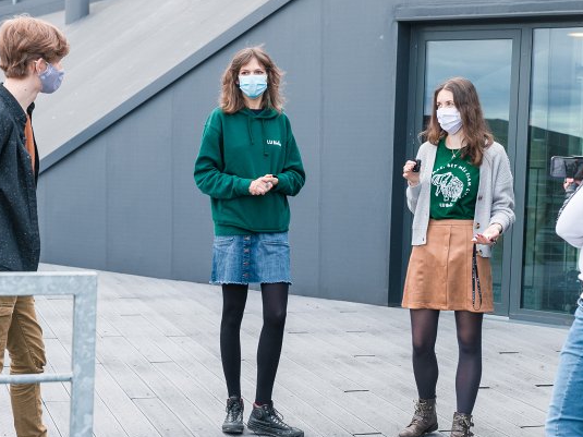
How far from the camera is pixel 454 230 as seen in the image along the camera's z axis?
177 inches

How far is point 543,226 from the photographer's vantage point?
25.7 ft

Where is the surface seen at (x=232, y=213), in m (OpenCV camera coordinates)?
(-0.28, -0.03, 4.58)

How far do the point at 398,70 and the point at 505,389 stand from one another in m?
3.46

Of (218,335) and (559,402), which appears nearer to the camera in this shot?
(559,402)

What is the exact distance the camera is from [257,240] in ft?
15.1

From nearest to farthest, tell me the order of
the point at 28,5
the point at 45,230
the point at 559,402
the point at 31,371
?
the point at 559,402 → the point at 31,371 → the point at 45,230 → the point at 28,5

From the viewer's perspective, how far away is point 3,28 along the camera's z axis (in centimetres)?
373

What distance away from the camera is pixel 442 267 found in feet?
14.7

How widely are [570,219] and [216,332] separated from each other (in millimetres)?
4652

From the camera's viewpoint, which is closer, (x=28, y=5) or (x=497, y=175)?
(x=497, y=175)

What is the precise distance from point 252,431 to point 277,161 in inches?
52.3

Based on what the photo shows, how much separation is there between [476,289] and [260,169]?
1.16m

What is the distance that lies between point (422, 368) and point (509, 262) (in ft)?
11.7

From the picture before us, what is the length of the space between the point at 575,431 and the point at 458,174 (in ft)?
5.58

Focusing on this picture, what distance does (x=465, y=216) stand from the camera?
14.8 ft

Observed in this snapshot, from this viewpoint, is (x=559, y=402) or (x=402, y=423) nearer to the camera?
(x=559, y=402)

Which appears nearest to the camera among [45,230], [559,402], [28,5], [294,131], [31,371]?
[559,402]

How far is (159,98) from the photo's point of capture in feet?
32.4

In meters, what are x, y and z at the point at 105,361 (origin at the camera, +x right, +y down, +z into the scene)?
(-1.22, 0.93, 6.39)

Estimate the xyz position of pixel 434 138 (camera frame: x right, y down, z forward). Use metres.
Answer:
(0.68, -0.38, 4.57)

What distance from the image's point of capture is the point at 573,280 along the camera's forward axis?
25.6ft

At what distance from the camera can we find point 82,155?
33.9 feet
